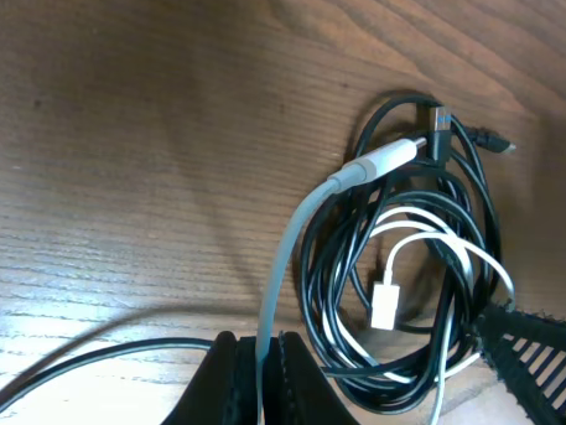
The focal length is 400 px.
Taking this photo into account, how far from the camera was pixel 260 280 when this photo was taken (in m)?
0.203

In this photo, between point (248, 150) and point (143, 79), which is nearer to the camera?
point (143, 79)

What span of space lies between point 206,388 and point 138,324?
12.8 cm

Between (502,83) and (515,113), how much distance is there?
24 mm

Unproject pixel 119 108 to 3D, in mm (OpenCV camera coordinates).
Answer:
(-68, -43, 164)

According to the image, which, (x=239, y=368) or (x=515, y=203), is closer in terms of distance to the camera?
(x=239, y=368)

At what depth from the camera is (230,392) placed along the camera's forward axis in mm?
64

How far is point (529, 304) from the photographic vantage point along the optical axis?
0.307m

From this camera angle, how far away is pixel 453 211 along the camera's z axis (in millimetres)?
223

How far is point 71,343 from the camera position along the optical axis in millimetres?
165

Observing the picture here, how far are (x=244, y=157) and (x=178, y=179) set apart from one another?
0.033 metres

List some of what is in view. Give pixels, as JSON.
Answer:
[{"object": "white cord", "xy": [289, 253]}]

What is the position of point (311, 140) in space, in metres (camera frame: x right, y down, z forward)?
(0.014, -0.037, 0.207)

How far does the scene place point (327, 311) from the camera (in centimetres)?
20.0

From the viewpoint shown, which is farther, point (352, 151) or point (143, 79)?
point (352, 151)

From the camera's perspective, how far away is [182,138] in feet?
0.580

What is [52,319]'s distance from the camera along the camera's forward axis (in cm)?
16.0

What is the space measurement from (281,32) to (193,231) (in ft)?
0.339
